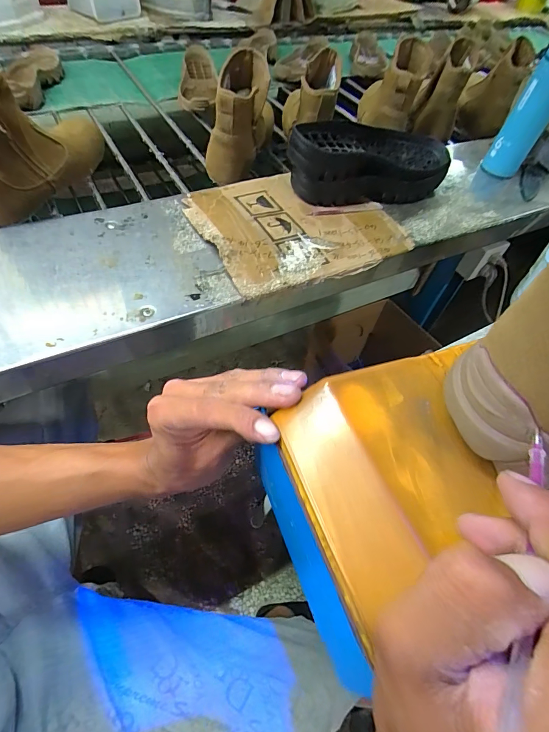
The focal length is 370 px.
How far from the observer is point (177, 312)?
429 millimetres

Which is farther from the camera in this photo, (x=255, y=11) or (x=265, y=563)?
(x=255, y=11)

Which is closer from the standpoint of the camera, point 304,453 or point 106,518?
point 304,453

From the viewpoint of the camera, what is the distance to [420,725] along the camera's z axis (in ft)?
0.32

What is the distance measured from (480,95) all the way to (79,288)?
97.1cm

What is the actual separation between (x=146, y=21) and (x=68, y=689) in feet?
5.25

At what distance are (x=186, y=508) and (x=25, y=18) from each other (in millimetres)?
1402

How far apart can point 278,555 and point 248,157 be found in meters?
0.89

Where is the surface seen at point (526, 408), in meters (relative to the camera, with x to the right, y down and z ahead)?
(0.106, 0.019, 0.159)

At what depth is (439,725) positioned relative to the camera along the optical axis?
3.74 inches

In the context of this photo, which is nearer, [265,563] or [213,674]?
[213,674]

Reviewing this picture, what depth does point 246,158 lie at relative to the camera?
67.3cm

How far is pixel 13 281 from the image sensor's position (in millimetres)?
431

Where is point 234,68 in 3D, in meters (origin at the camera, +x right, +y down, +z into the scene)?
(-0.065, -0.468, 0.607)

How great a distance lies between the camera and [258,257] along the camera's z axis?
0.50 meters

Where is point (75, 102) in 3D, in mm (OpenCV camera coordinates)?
(-441, -576, 823)

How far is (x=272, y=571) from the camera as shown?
899 mm

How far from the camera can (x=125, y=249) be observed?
486 millimetres

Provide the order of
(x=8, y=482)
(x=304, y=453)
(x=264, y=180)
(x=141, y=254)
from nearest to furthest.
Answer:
(x=304, y=453) → (x=8, y=482) → (x=141, y=254) → (x=264, y=180)

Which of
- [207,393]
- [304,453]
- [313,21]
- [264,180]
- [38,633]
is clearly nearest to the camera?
[304,453]

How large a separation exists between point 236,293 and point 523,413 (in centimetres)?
35.2

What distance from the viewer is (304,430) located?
0.20m

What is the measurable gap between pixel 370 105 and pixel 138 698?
105.3cm
